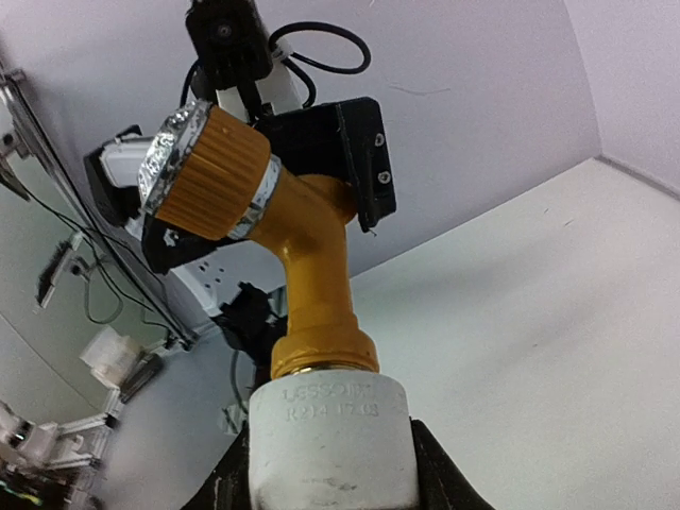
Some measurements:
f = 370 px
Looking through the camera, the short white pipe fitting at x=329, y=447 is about six centimetres away.
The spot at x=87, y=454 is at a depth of sixty-one centimetres.
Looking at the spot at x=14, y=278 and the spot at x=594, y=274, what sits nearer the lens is the spot at x=594, y=274.
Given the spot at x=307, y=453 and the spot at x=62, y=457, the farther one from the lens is the spot at x=62, y=457.
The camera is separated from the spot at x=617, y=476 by twenty-three centimetres.
